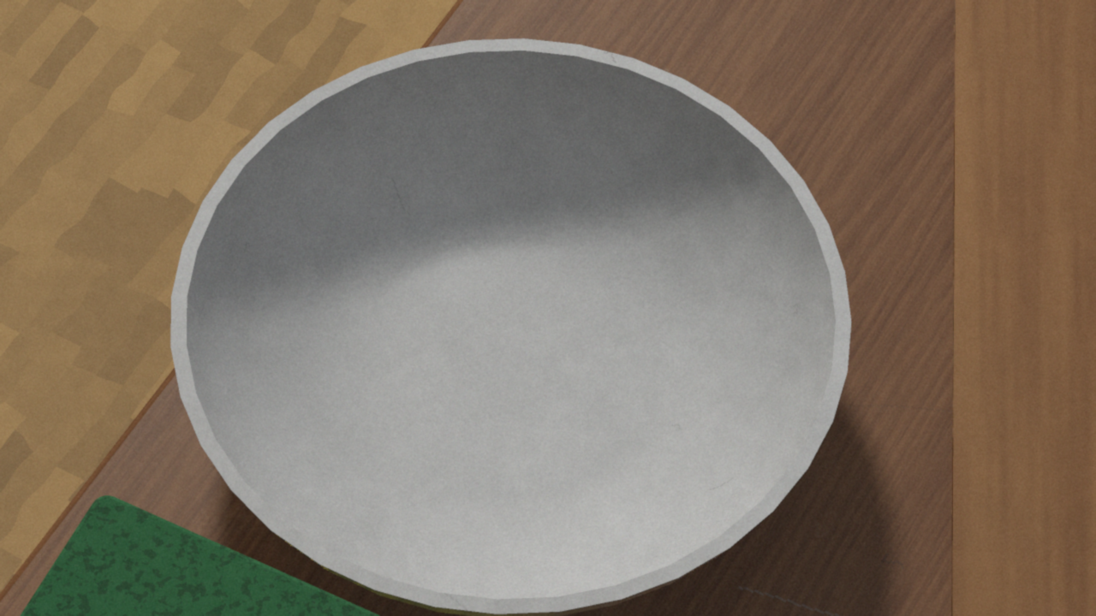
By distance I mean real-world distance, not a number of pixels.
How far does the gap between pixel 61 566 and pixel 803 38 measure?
21.0cm

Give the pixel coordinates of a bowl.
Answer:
(510, 327)

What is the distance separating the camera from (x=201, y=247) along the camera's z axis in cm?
58.8

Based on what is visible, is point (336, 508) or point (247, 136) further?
point (247, 136)

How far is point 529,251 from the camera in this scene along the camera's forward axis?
62.2 cm

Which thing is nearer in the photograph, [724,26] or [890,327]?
[890,327]

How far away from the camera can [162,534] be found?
55.1cm

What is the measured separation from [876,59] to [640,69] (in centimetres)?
6.8

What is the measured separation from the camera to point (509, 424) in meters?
0.599

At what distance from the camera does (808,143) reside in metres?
0.643

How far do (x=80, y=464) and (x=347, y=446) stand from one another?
89.7 cm

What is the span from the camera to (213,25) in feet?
5.307

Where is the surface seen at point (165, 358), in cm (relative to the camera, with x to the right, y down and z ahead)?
(-19.1, 2.5, 150.5)

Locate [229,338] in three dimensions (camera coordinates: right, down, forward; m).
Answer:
(-0.062, 0.006, 0.593)

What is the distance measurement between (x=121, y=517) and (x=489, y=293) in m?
0.101

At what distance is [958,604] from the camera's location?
22.94 inches

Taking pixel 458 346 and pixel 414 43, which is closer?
pixel 458 346

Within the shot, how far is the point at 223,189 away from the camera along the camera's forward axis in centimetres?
59.5
